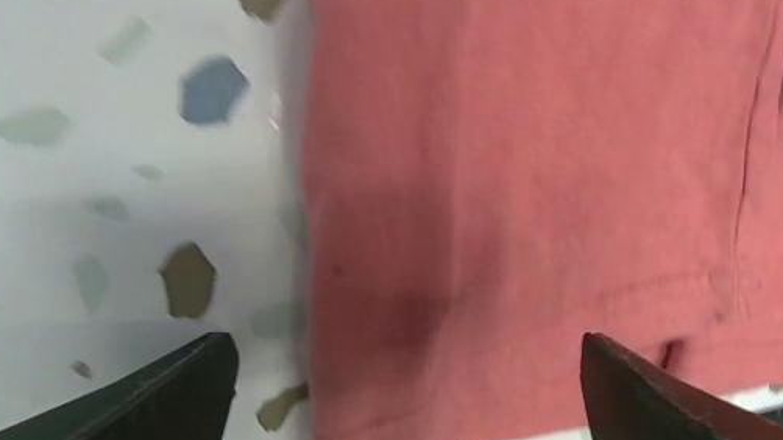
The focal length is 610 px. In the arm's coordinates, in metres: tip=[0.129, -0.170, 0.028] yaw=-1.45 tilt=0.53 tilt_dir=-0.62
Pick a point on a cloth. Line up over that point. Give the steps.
Cloth: pixel (618, 102)
Where the gripper would land: (385, 311)
Error right in the image ≈ 0.071 m
Error up in the image ≈ 0.048 m
Image right, in the arm's axes = (cos(yaw), sin(yaw)) = (cos(-1.45), sin(-1.45)) = (0.121, -0.993)
Image up, in the arm's axes = (-sin(yaw), cos(yaw)) = (0.993, 0.121)
Move = error right × image right + error up × image up = 0.071 × (0.121, -0.993) + 0.048 × (0.993, 0.121) = (0.056, -0.065) m
Target = tip + move = (0.129, -0.170) + (0.056, -0.065) = (0.185, -0.235) m
Length of the move = √(0.056² + (-0.065)²) = 0.086 m
Lined up before the move (within 0.02 m)? 0.086 ≥ 0.02, so no
